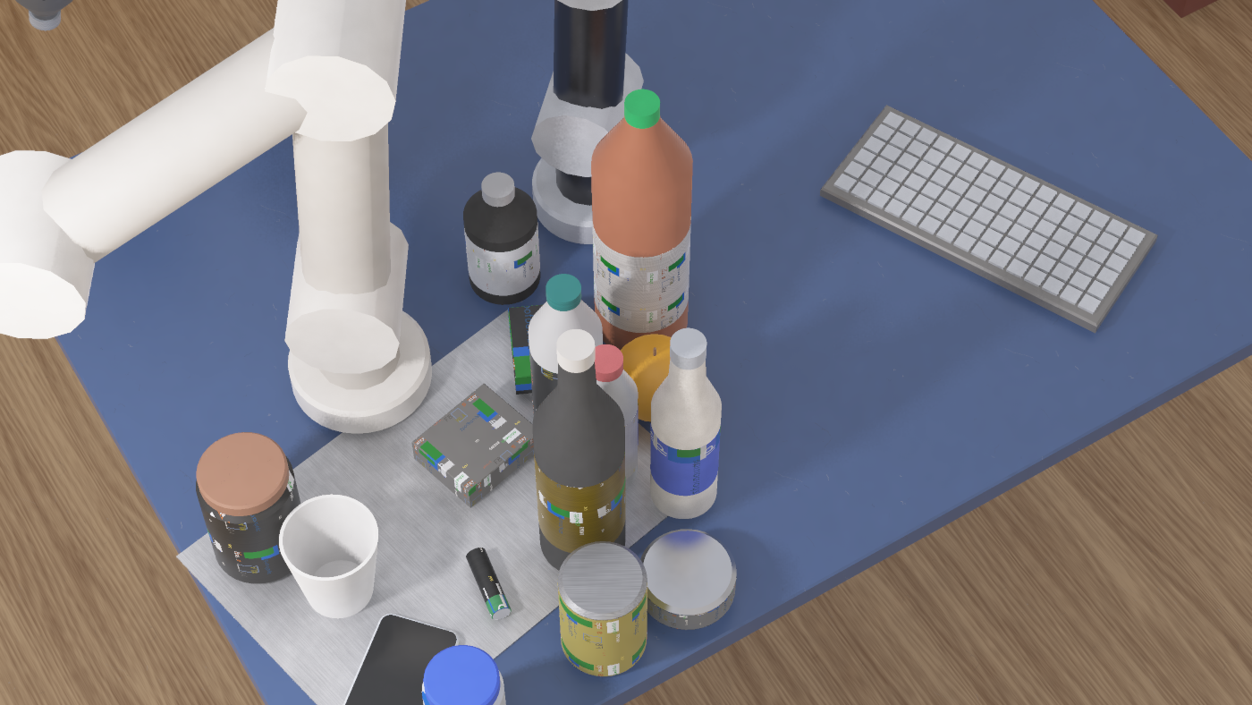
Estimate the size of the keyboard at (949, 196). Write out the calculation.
Real size ≈ 30.0 cm
Endpoints: (852, 148), (1127, 284)
Size in the image = √((1127 - 852)² + (284 - 148)²) = 307 px
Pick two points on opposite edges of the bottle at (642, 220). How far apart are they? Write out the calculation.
Real size ≈ 8.6 cm
Endpoints: (592, 220), (690, 220)
Size in the image = 690 - 592 = 98 px
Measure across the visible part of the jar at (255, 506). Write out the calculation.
Real size ≈ 8.0 cm
Endpoints: (205, 519), (298, 496)
Size in the image = √((298 - 205)² + (519 - 496)²) = 96 px
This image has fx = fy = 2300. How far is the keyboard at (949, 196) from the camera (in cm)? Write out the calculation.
Distance = focal length × real size / size in the image = 2300 × 30.0 / 307 = 224.8 cm
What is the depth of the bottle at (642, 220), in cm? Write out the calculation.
Distance = focal length × real size / size in the image = 2300 × 8.6 / 98 = 201.8 cm
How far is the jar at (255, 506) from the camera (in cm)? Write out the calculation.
Distance = focal length × real size / size in the image = 2300 × 8.0 / 96 = 191.7 cm
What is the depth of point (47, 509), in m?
2.971
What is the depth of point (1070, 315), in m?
2.163
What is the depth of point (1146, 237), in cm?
221.1
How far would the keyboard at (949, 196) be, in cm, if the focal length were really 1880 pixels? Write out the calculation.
Distance = focal length × real size / size in the image = 1880 × 30.0 / 307 = 183.7 cm
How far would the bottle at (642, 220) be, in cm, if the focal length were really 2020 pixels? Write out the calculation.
Distance = focal length × real size / size in the image = 2020 × 8.6 / 98 = 177.3 cm
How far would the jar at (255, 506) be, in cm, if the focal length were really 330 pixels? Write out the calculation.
Distance = focal length × real size / size in the image = 330 × 8.0 / 96 = 27.5 cm
